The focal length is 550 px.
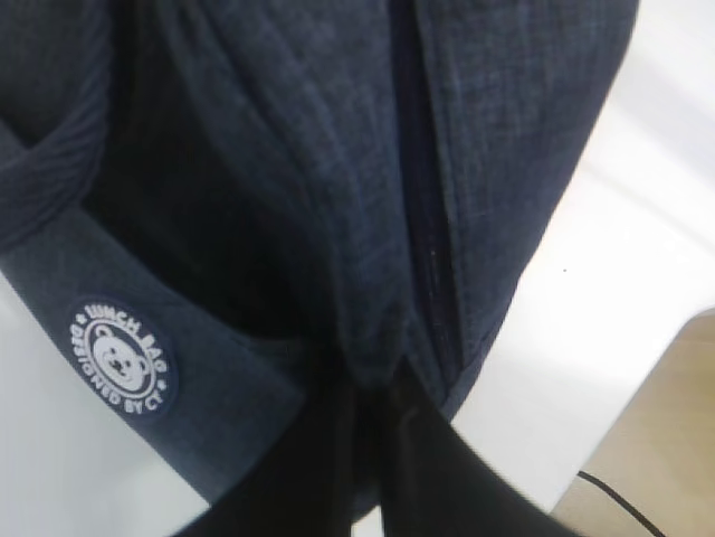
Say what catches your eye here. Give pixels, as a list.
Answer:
- zipper (430, 257)
- round white logo (120, 356)

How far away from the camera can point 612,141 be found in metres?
0.314

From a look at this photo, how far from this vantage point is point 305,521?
0.207ft

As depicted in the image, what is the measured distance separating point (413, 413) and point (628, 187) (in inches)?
10.20

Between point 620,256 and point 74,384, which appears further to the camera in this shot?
point 620,256

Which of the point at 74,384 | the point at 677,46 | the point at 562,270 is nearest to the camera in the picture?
the point at 74,384

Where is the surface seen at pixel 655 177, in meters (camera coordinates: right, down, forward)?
(0.165, -0.041, 0.308)

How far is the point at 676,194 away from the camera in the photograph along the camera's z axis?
0.305 m

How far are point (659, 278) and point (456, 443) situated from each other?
241 mm

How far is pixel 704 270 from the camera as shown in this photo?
28.7 cm

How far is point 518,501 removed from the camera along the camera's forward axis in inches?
2.69

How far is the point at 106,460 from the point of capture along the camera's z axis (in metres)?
0.204

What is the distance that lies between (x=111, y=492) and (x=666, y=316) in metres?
0.257

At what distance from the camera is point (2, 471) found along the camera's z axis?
0.197 metres

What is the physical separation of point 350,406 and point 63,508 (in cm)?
15.8

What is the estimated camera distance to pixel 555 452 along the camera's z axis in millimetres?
235

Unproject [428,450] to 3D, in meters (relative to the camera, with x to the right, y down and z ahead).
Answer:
(0.010, 0.029, 0.081)

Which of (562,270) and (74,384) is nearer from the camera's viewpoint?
(74,384)
